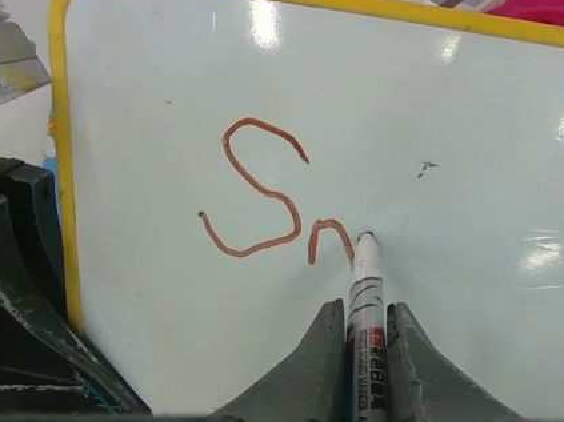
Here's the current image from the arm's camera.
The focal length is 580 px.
Query: Estimate depth: the spot at pixel (512,49).
Result: ~17.5 centimeters
Query: From the camera's point of view, is the spot at pixel (200,228) more than 50 centimeters away? Write 1 for yes and 0 for no.
Result: 0
Query: camera distance: the spot at pixel (315,64) less than the spot at pixel (68,201)? Write 1 for yes and 0 for no.
Result: 1
Query: Please report the distance between the lens and the spot at pixel (42,135).
Result: ~50.3 centimeters
Query: how far is the spot at pixel (315,64) from the spot at pixel (512,49) in real life
Result: ~6.4 centimeters
Query: For this image, determine the depth of the spot at pixel (108,32).
Result: ~21.2 centimeters
Query: Is the spot at pixel (483,368) less than 28 centimeters away from where the picture was taken? Write 1 for yes and 0 for no.
Result: 1
Query: I want to know how far the spot at pixel (483,368) is from the spot at pixel (200,228).
Result: ~12.0 centimeters
